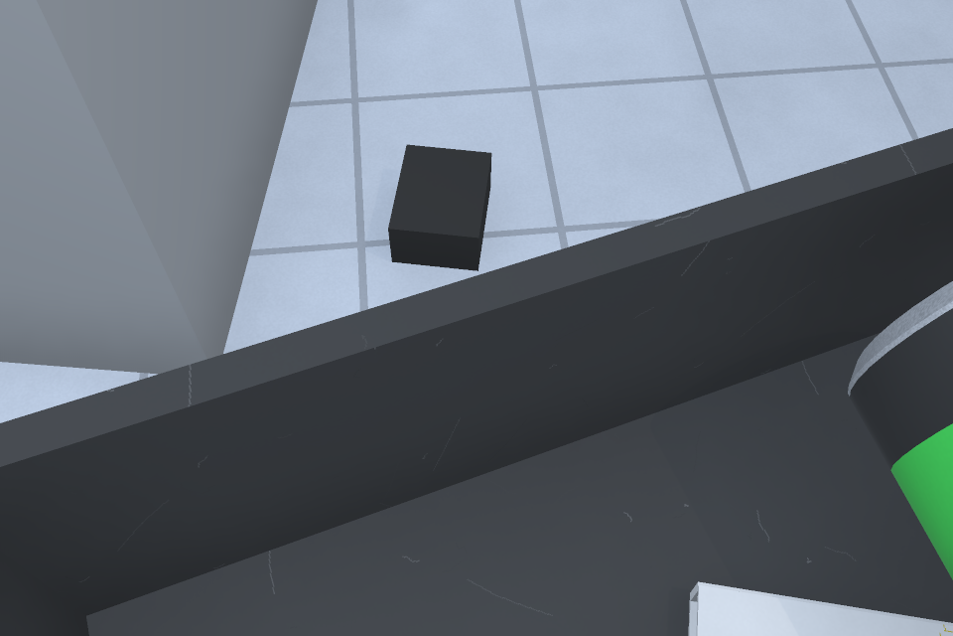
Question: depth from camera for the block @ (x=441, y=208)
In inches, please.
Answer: It's about 9.8 in away.

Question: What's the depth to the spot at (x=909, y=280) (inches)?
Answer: Roughly 8.7 in from the viewpoint.

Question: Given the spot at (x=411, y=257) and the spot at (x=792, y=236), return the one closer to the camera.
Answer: It looks like the spot at (x=792, y=236) is nearer.

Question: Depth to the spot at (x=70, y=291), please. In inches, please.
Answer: About 8.2 in.

